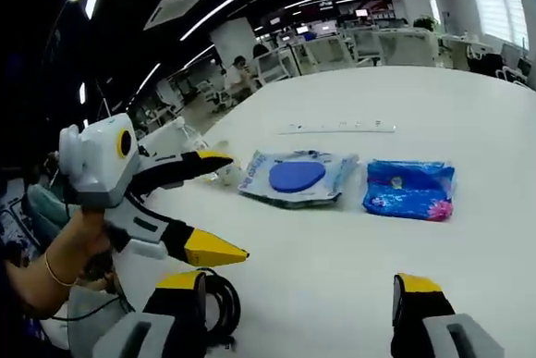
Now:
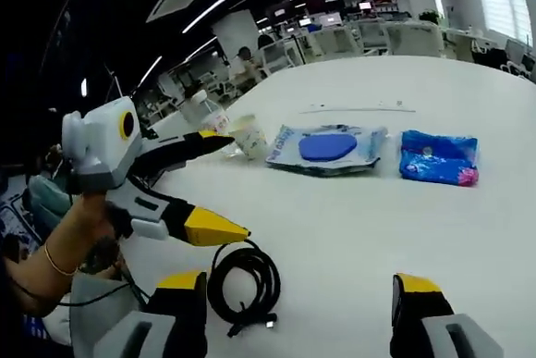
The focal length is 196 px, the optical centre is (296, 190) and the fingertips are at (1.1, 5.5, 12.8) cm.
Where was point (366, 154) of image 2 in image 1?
[331, 187]
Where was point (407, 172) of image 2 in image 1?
[371, 206]
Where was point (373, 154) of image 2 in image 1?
[337, 187]
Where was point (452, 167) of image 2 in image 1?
[423, 200]
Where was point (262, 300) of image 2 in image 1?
[225, 321]
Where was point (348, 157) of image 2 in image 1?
[314, 189]
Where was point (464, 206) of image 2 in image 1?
[434, 241]
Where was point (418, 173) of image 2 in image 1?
[383, 207]
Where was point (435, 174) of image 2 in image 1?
[403, 208]
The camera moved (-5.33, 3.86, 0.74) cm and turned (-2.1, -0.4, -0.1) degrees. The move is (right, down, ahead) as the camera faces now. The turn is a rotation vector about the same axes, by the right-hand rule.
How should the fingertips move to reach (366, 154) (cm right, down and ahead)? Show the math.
Match in image 1: (331, 187)
Lens distortion: too large to triangulate
Estimated depth: about 28.5 cm
Right of the camera: about 10.8 cm
Down from the camera: about -5.5 cm
From the fingertips = (right, down, depth) - fingertips = (10.8, -5.5, 28.5) - (1.1, 5.5, 12.8) = (9.7, -11.0, 15.7) cm
If I closed now, would that point be between the fingertips? no
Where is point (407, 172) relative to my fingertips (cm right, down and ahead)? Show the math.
Match in image 1: (371, 206)
Lens distortion: too large to triangulate
Estimated depth: about 24.5 cm
Right of the camera: about 15.7 cm
Down from the camera: about -2.6 cm
From the fingertips = (right, down, depth) - fingertips = (15.7, -2.6, 24.5) - (1.1, 5.5, 12.8) = (14.6, -8.1, 11.7) cm
If I closed now, would that point be between the fingertips? no
